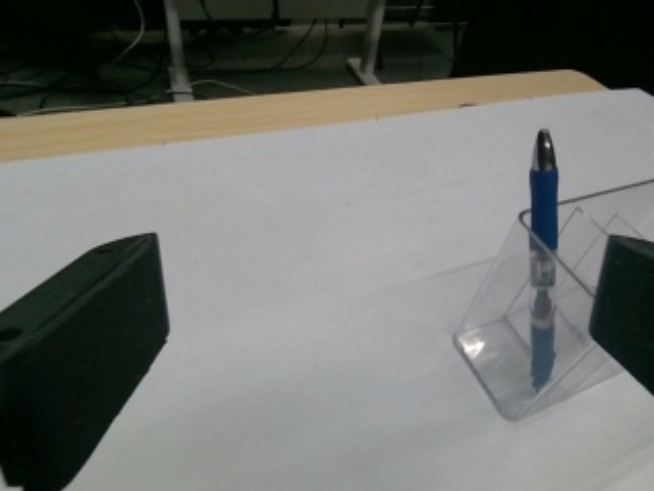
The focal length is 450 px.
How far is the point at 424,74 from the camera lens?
189.5 centimetres

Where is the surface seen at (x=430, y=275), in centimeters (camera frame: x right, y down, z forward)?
(7.1, 2.0, 30.2)

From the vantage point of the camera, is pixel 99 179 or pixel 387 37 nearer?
pixel 99 179

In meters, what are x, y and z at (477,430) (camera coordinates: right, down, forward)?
(0.079, 0.098, 0.230)

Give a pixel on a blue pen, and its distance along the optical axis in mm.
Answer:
(542, 266), 188 mm

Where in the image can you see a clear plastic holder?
(579,297)

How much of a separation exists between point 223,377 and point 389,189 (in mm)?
198

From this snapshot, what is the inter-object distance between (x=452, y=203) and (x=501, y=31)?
3.700 ft

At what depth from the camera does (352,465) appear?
0.701ft

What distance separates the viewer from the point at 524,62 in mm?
1167

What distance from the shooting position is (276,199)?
338 mm

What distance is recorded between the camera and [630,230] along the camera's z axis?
0.25 m

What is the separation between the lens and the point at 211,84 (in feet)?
5.40

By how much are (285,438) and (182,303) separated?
3.98 inches

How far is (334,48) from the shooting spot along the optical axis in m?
1.98

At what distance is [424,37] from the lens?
2.17m

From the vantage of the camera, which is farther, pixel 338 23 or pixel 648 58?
pixel 338 23

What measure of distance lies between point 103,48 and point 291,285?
1.84m

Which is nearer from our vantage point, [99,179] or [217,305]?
[217,305]
